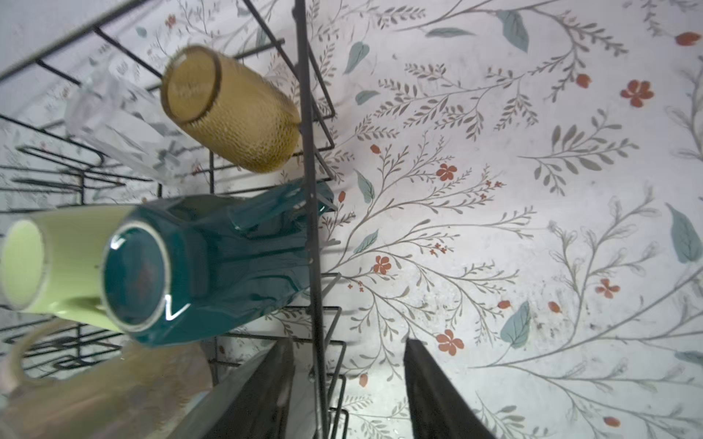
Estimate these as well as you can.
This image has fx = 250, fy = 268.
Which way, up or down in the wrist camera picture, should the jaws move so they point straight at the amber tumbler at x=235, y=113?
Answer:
Up
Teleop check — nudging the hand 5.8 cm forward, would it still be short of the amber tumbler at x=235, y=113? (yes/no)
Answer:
Yes
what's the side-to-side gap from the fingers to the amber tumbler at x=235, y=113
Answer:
7.3 cm to the left
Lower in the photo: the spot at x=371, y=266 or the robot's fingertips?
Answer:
The robot's fingertips
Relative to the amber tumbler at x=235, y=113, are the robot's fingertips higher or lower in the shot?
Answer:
Lower
